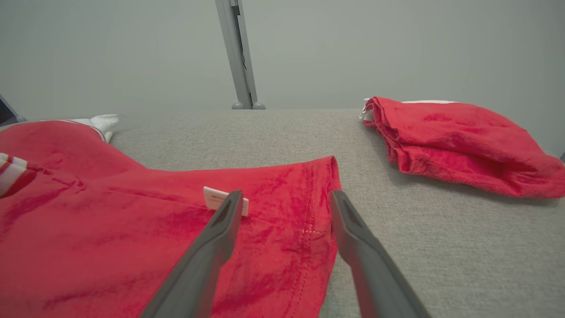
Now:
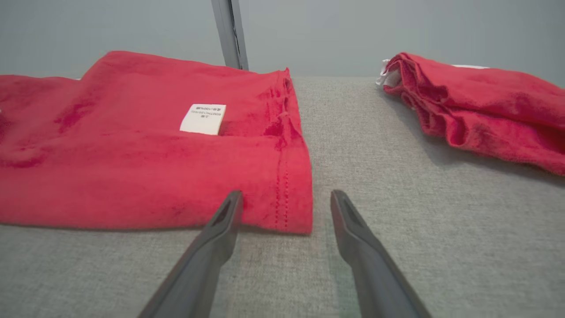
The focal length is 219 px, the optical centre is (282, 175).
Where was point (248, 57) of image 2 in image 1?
[256, 87]
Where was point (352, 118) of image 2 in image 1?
[335, 148]
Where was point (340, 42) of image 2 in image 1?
[337, 72]
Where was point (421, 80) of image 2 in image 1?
[385, 121]
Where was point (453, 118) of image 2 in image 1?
[403, 152]
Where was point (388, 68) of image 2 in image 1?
[366, 107]
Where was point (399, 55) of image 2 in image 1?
[372, 99]
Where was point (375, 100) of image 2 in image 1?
[357, 133]
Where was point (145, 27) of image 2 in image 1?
[167, 62]
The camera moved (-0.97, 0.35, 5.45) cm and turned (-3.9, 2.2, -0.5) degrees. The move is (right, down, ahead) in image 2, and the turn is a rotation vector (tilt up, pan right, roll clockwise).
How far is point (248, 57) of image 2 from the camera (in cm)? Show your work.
In image 1: (256, 87)
Lens distortion: small
Without the rotation = (256, 87) rotated by (3.9, -2.2, 0.5) degrees = (247, 68)
Parallax in y = 68 - 57 = 11 px
Pixels from centre = 68 - 175 = -107 px
Depth = (focal length * move down - pixels from centre * move ahead) / parallax = (219 * 0.35 - (-107) * 5.45) / 11 = (76.65 - (-583.15)) / 11 = 659.8 / 11 = 60.0 cm
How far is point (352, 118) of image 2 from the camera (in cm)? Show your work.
In image 1: (335, 148)
Lens distortion: small
Without the rotation = (335, 148) rotated by (3.9, -2.2, 0.5) degrees = (327, 133)
Parallax in x = 327 - 352 = -25 px
Pixels from centre = 327 - 282 = 45 px
Depth = (focal length * move right - pixels from centre * move ahead) / parallax = (219 * (-0.97) - 45 * 5.45) / (-25) = (-212.43 - 245.25) / (-25) = -457.68 / (-25) = 18.3 cm
